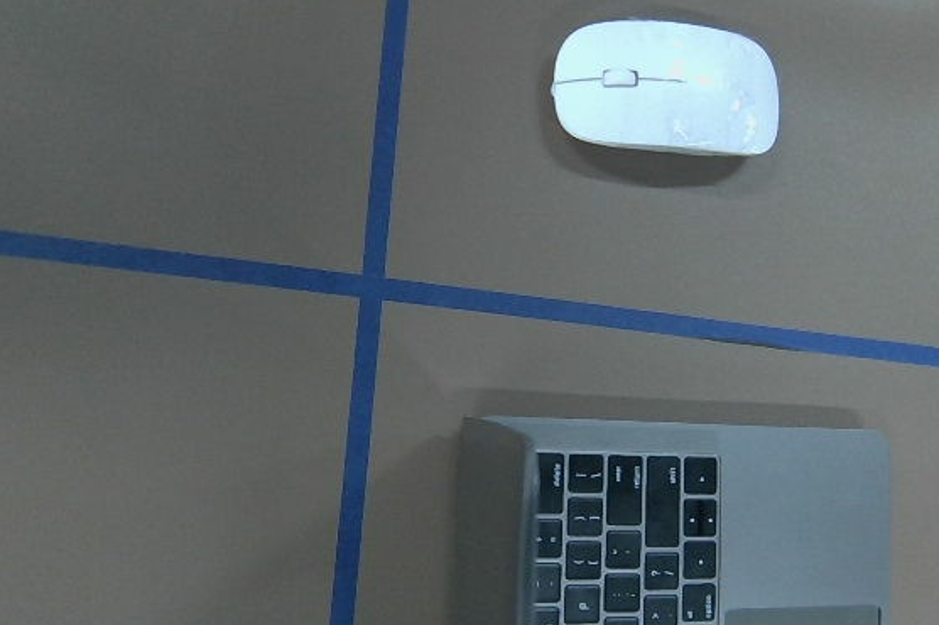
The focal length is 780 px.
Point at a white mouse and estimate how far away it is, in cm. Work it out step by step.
Pixel: (651, 85)
Edges: (555, 78), (777, 94)
Size in pixels = √((777 - 555)² + (94 - 78)²) = 223 px
Physical size ≈ 10.6 cm
Depth = focal length · physical size / size in pixels = 780 · 10.6 / 223 = 37.1 cm
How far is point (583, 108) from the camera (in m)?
0.350
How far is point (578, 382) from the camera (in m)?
0.359
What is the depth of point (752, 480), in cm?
34.0
